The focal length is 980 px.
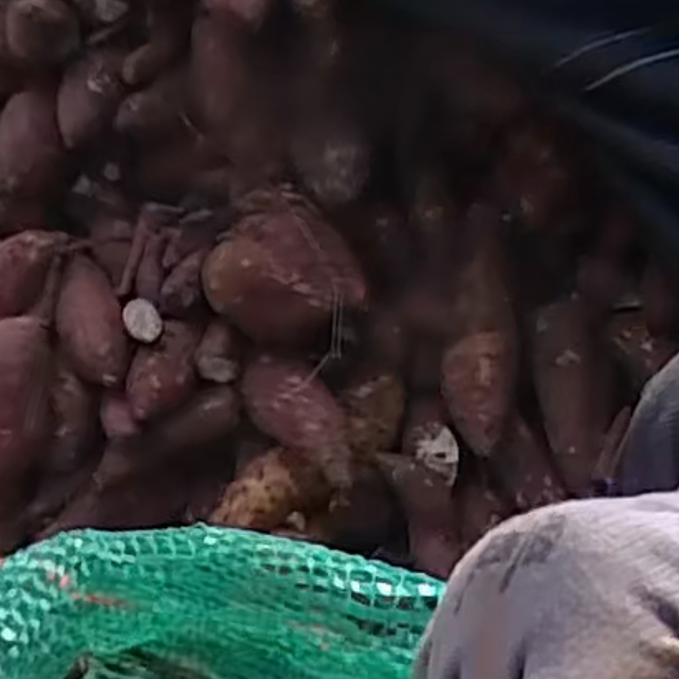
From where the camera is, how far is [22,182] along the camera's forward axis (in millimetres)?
753

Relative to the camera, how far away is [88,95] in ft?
2.45

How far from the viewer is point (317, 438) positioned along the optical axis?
0.66 metres

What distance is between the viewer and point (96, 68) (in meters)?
0.76

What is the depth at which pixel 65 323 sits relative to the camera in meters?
0.72

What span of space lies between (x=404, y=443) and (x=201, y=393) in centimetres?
15.1

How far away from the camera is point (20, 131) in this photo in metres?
0.74

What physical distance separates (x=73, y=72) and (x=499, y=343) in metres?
0.39

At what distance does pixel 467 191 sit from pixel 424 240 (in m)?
0.05

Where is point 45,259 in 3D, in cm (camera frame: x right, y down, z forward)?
(-21.5, -5.9, 73.2)

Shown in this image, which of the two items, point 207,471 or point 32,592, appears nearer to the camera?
point 32,592

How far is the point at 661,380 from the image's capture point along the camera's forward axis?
13.91 inches

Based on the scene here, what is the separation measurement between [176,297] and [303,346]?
0.10 m

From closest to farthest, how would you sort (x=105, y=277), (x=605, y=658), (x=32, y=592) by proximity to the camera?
(x=605, y=658), (x=32, y=592), (x=105, y=277)

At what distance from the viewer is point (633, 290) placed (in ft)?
2.25

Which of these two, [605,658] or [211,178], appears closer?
[605,658]

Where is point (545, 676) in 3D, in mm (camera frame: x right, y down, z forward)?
(35, 57, 165)

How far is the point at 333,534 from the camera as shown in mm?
698

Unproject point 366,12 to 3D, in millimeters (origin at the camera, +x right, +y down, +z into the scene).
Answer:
(17, -202, 601)

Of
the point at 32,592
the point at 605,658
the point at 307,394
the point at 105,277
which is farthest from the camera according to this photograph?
the point at 105,277

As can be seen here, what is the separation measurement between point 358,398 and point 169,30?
32.6cm

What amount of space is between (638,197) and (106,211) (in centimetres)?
42.4

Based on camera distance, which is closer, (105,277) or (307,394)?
(307,394)
